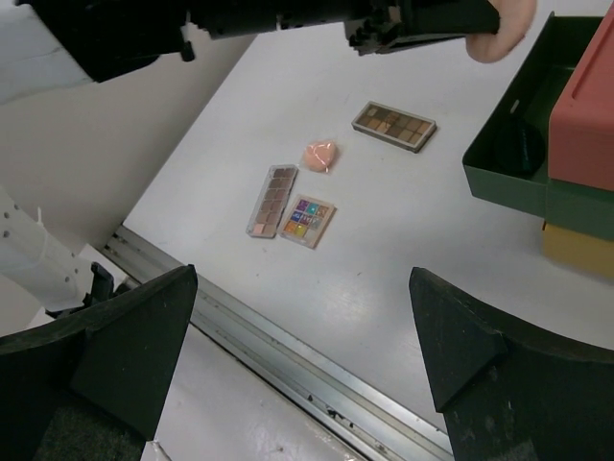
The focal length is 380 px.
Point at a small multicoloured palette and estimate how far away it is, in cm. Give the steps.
Location: (305, 223)
Endpoints: (295, 241), (317, 200)
Size in the image = √((317 - 295)² + (241 - 200)²) = 47 px
True size ≈ 7.1 cm
Depth = focal length × true size / size in the image = 380 × 7.1 / 47 = 57.4 cm
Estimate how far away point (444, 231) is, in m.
0.46
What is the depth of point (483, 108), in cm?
51.3
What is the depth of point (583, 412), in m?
0.05
